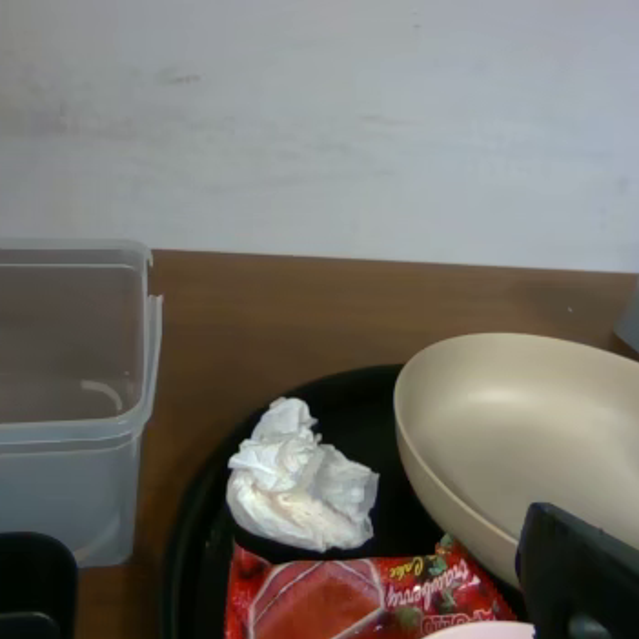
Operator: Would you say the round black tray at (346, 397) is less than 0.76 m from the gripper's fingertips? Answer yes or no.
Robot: Yes
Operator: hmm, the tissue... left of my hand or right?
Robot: right
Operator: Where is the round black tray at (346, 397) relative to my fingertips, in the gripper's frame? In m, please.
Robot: right 0.073 / down 0.150 / forward 0.275
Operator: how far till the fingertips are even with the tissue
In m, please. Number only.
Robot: 0.159
